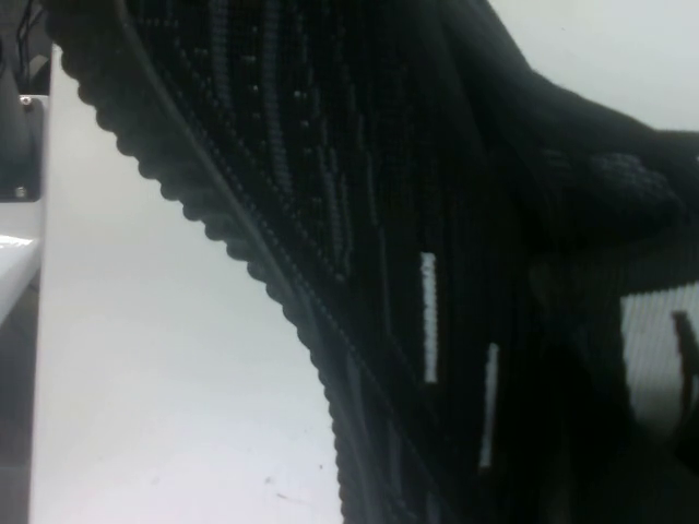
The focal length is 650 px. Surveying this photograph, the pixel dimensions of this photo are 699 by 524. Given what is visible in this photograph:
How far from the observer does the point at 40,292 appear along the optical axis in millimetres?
402

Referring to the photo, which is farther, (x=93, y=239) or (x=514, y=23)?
(x=514, y=23)

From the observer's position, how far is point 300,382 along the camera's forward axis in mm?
401

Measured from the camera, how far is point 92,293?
405mm

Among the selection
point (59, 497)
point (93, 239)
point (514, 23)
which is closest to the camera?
point (59, 497)

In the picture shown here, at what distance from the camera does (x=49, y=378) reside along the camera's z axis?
1.241ft

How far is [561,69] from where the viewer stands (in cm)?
57.0

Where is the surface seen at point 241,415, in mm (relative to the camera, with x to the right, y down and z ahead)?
(-58, 86, 387)

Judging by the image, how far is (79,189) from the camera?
435 mm

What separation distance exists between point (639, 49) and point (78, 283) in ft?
1.696

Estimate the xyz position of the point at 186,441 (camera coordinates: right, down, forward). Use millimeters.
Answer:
(-88, 98, 375)

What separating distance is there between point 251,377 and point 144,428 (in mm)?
67

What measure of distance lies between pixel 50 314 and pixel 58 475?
94 millimetres

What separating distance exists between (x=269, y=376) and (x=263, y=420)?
0.090 ft

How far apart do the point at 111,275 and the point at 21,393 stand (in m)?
0.085

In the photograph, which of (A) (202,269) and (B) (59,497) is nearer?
(B) (59,497)

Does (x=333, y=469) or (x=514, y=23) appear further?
(x=514, y=23)

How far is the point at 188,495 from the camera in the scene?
0.363 m

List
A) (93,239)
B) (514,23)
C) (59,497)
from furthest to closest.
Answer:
(514,23), (93,239), (59,497)

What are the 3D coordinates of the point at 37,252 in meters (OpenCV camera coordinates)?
(-0.189, -0.010, 0.414)

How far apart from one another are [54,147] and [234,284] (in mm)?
155

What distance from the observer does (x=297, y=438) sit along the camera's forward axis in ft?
1.267

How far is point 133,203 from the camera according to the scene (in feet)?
1.432
